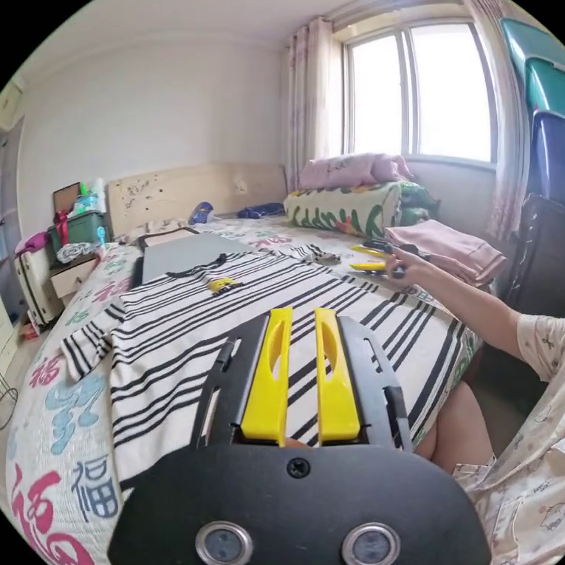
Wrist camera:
Q: distance camera point (276, 211)
(Unit: centimetres) A rough figure will do. Number only.
A: 232
Q: Could you estimate how far point (249, 161) is from the camera in centimetres? A rough figure will do. Number only.
A: 237
Q: Need the farther of point (454, 251) and point (433, 217) from the camera.
A: point (433, 217)
Q: Camera-to-point (333, 123) range in centimetres? A rough figure will do. Number only.
A: 189
Q: Taking depth into account, what's the distance between point (333, 123) and point (433, 217) in centimetres? A rough figure will do. Number only.
A: 158
